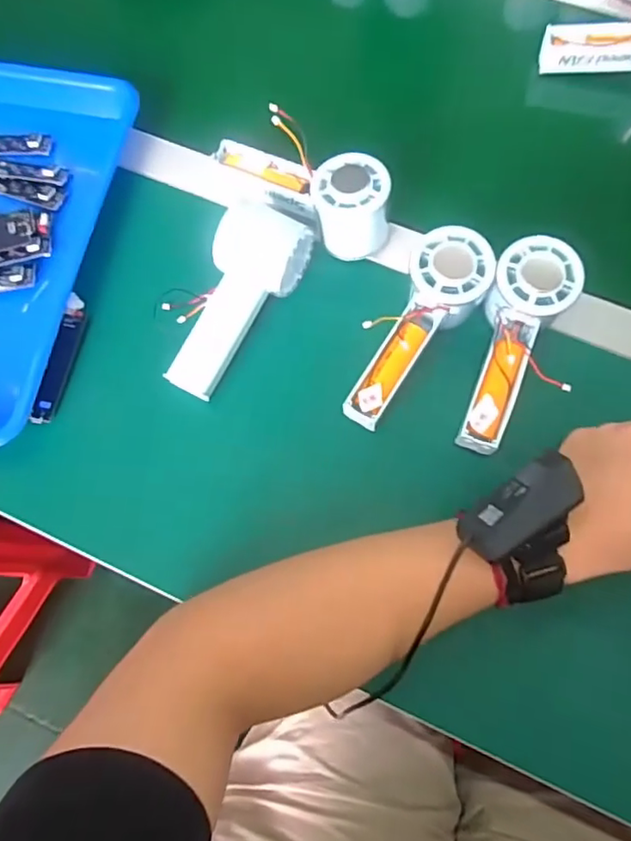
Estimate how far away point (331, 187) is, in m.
0.418
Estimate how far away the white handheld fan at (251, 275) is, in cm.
42.3
